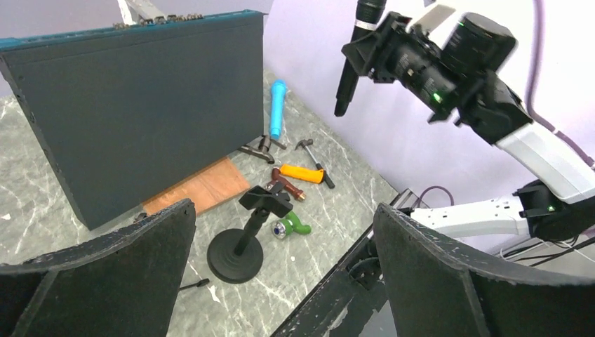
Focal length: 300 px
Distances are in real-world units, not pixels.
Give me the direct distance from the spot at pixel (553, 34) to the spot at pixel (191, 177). Looks like 78.6 cm.
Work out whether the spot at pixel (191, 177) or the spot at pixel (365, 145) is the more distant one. The farther one is the spot at pixel (365, 145).
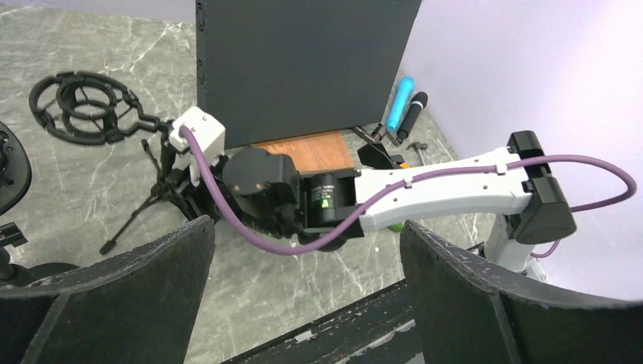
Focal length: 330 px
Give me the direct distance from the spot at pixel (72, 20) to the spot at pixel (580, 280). Looks like 123.7 cm.
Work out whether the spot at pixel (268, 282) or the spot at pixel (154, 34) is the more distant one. The farther one is the spot at pixel (154, 34).
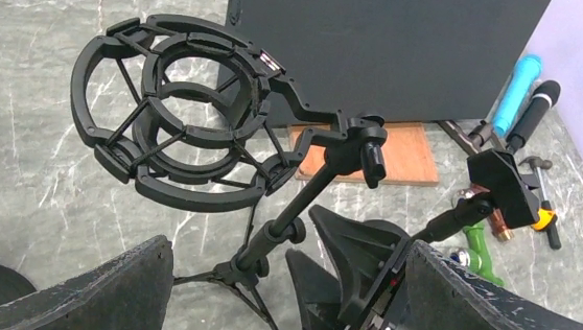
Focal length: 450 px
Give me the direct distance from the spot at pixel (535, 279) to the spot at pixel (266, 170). Looks like 60.1 cm.
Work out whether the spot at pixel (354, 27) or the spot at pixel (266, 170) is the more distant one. The farther one is the spot at pixel (354, 27).
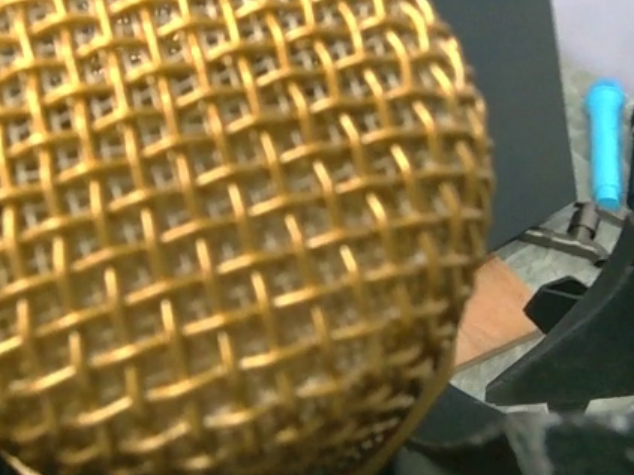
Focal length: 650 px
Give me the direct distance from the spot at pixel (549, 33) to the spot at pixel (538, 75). Looks like 4.3 cm.
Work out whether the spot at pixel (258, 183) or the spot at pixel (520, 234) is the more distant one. The farther one is the spot at pixel (520, 234).
